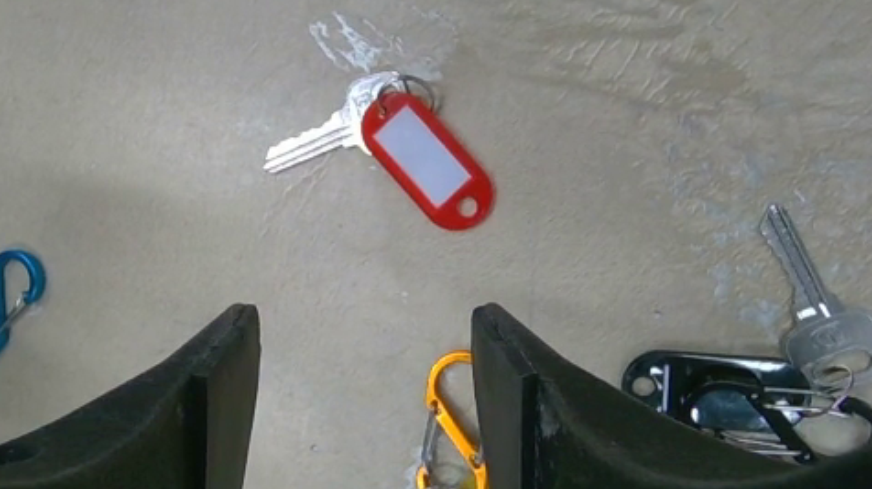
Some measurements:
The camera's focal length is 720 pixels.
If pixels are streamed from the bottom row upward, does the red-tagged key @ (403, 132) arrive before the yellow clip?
no
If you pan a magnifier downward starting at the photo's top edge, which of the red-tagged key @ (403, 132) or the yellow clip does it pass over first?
the red-tagged key
